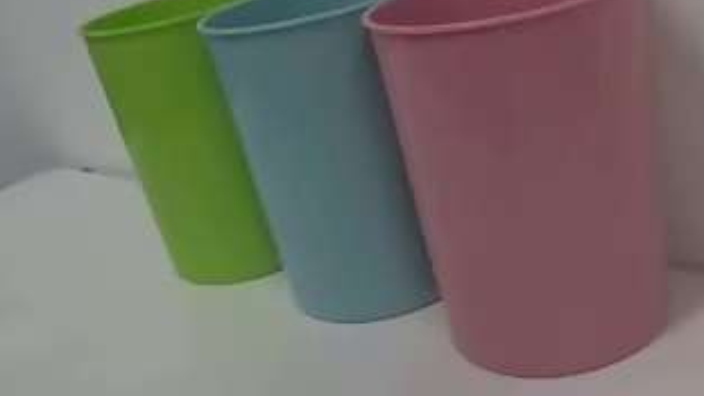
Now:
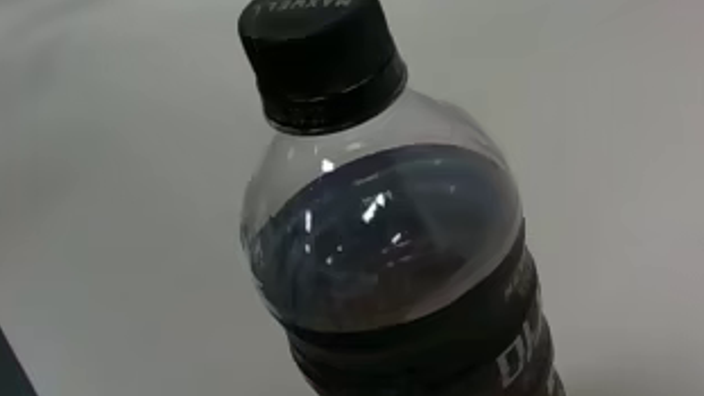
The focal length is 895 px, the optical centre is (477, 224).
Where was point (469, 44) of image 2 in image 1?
out of view
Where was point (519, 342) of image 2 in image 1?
out of view
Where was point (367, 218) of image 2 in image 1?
out of view
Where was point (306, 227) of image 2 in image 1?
out of view
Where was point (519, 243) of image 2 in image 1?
out of view
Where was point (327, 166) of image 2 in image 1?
out of view
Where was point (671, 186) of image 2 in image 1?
out of view
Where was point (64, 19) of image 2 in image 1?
out of view
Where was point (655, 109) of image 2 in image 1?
out of view
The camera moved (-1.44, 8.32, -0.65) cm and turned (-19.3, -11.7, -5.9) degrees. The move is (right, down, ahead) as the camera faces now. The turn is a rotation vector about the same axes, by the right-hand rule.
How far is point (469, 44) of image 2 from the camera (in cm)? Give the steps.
In image 1: out of view, so can't triangulate
Depth ≈ 52.5 cm
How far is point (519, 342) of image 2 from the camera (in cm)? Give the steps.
In image 1: out of view, so can't triangulate
Depth ≈ 22.5 cm
